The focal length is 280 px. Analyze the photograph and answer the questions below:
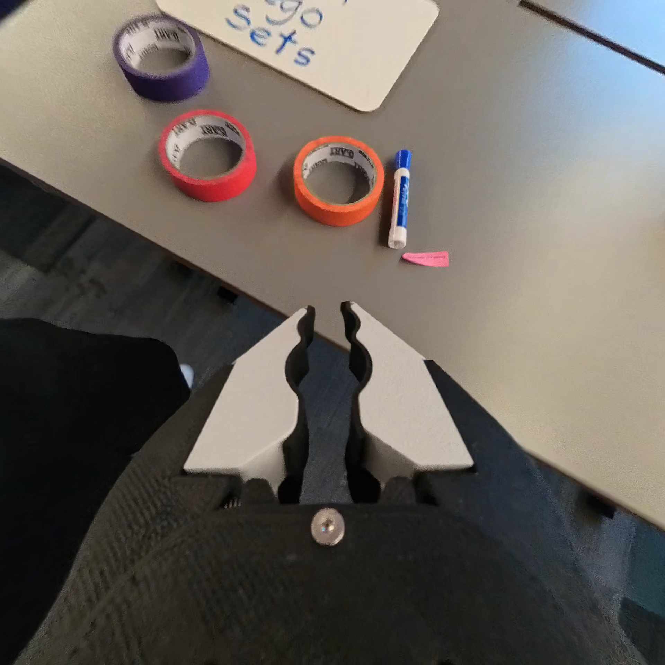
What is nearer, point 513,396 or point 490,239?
point 513,396

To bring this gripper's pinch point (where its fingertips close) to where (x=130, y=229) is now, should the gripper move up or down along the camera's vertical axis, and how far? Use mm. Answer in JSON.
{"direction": "up", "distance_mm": 94}

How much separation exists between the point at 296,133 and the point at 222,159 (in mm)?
93

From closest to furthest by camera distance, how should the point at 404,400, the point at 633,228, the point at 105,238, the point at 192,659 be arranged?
the point at 192,659, the point at 404,400, the point at 633,228, the point at 105,238

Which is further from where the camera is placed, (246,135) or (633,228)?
(633,228)

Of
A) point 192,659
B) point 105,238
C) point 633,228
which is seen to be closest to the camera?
point 192,659

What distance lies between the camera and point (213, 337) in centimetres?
101.8

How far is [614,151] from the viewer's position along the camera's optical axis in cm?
36.6

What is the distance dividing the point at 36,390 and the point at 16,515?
10.3 cm

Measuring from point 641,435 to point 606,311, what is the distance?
132mm

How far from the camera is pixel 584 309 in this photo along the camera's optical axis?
31.0 cm

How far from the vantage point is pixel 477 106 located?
36.4cm

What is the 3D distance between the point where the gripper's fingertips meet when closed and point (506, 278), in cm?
25.6

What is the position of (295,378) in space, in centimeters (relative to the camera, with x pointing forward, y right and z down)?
(10.2, -1.3, 1.7)

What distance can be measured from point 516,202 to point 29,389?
52.9cm

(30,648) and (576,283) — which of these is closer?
(30,648)

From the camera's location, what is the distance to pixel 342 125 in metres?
0.340

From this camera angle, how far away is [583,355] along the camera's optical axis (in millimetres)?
298

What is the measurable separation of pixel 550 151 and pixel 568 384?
29.6 centimetres

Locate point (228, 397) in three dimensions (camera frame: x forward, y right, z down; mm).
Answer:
(82, -31, 19)

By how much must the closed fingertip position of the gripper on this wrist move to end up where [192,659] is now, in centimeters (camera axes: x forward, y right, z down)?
(-11.6, -1.7, 5.7)

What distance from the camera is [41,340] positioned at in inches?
11.10

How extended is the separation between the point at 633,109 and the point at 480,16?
0.824ft

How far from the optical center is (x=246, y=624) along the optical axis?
4.0 centimetres

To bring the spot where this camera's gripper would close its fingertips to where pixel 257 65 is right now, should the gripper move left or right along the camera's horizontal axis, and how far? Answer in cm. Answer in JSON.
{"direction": "left", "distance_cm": 9.3}

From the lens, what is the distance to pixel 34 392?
237 mm

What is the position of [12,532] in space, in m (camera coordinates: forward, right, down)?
(0.175, -0.201, 0.125)
